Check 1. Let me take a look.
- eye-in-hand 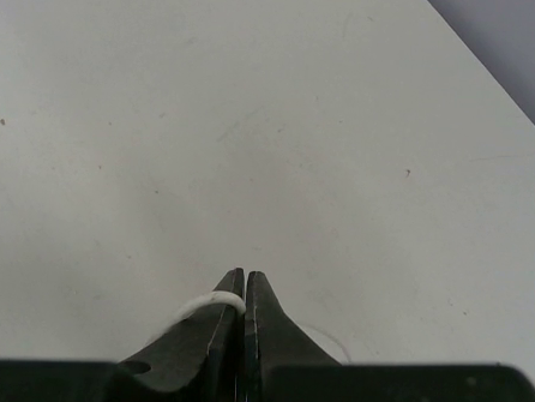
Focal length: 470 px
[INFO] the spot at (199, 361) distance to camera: 7.6 cm
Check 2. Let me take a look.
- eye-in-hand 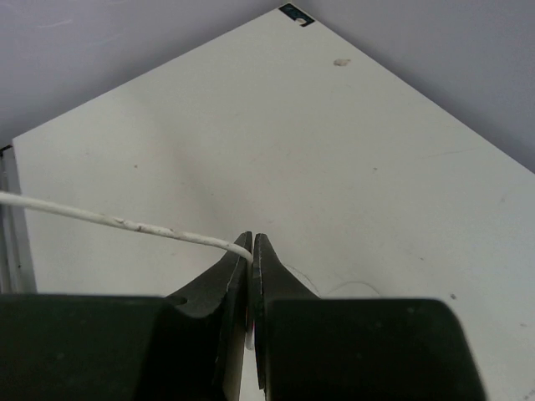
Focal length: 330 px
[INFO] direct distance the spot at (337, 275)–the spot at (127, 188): 38.0 cm
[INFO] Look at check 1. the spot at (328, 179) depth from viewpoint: 48.1 cm
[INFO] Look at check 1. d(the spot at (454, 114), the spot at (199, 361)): 51.7 cm
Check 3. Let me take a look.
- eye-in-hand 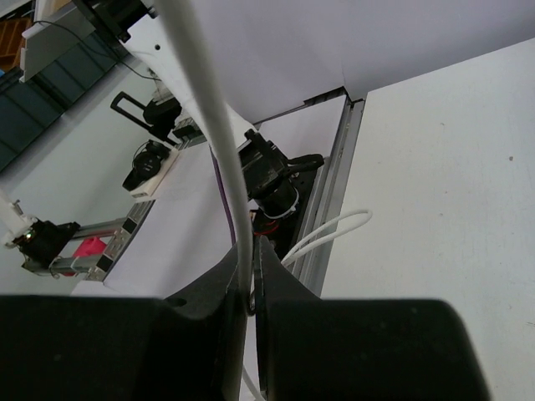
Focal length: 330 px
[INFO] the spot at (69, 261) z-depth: 86.2 cm
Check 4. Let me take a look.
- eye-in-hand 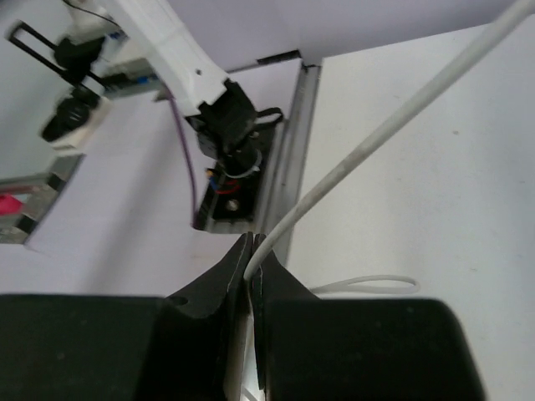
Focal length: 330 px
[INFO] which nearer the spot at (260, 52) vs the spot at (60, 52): the spot at (260, 52)
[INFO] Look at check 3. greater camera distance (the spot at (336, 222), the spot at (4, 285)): the spot at (4, 285)
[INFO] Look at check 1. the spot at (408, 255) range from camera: 46.2 cm
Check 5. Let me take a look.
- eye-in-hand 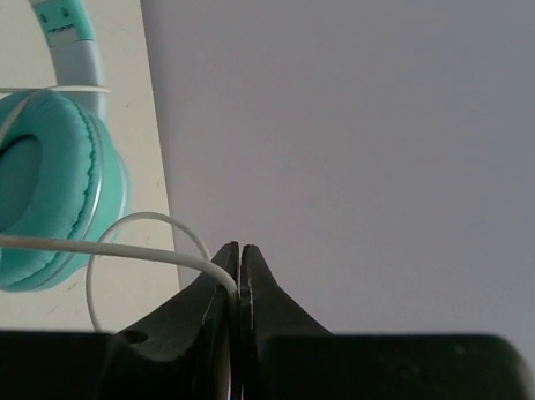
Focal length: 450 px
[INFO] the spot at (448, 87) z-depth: 54.2 cm
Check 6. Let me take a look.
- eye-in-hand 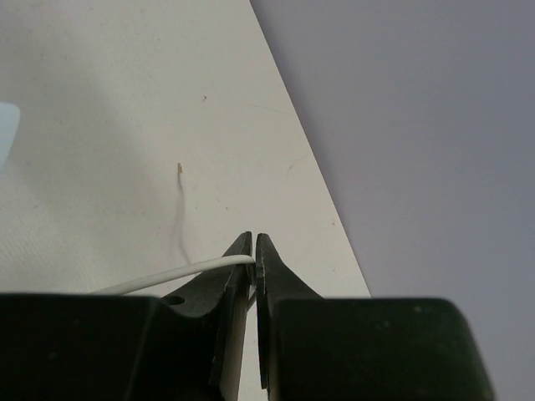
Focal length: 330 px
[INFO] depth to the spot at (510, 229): 43.3 cm
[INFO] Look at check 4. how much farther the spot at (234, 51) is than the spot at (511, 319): 41.7 cm
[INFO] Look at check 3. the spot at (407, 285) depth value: 35.1 cm
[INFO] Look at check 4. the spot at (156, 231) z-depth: 53.2 cm
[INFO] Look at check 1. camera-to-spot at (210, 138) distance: 48.2 cm
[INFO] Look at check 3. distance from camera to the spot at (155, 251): 70.0 cm
